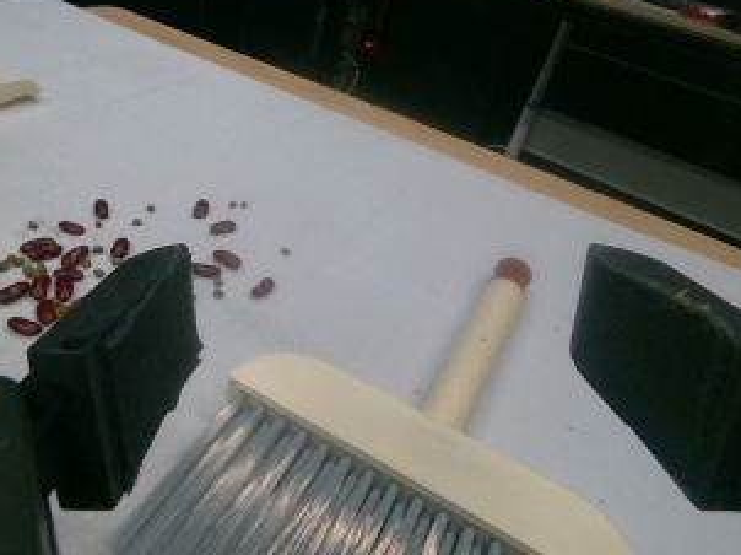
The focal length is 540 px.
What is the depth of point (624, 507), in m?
0.222
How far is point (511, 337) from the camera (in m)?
0.295
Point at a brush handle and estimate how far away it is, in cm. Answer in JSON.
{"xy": [450, 403], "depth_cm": 24.2}
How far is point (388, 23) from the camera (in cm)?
182.6
